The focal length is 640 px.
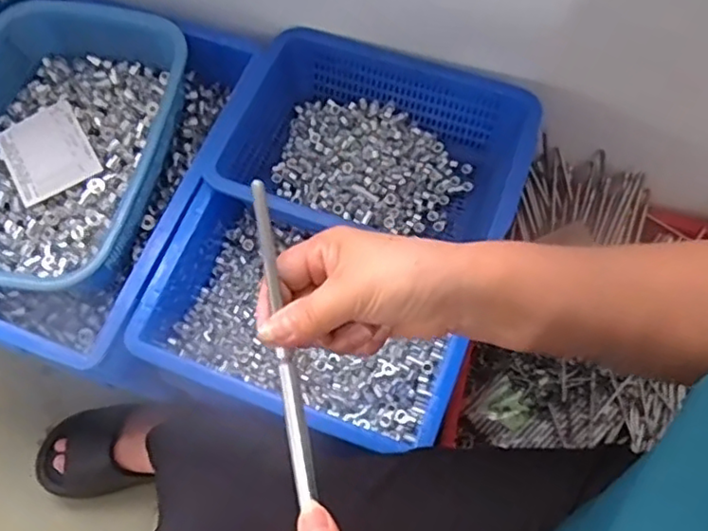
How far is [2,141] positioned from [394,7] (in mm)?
469

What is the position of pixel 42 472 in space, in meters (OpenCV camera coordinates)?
(-0.397, 0.263, 0.802)

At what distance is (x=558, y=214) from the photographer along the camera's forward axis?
2.794 feet

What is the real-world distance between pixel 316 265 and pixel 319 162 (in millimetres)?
369

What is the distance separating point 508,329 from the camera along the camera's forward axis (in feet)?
1.254

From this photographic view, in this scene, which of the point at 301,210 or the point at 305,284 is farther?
the point at 301,210

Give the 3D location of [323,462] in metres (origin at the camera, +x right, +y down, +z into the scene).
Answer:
(-0.022, 0.139, 0.451)

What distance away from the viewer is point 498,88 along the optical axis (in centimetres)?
69.3

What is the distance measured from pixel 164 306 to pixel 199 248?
0.079 m

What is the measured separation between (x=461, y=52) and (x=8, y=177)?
1.741 ft

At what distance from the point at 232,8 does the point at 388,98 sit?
22.3cm

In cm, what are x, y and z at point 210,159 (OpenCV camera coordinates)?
(-14.8, -10.9, 65.7)

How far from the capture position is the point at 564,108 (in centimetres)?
73.4

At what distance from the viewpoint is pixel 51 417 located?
0.893m

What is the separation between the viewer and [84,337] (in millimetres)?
676

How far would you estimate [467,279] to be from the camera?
0.358m

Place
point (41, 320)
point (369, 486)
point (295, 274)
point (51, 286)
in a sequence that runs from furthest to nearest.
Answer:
point (41, 320) → point (51, 286) → point (369, 486) → point (295, 274)

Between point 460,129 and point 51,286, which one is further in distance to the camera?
point 460,129

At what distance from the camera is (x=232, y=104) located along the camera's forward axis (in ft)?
2.335

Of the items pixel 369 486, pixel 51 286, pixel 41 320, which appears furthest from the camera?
pixel 41 320

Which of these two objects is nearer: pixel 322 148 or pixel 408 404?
pixel 408 404

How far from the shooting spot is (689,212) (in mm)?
835

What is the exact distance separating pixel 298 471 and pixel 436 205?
0.434 metres
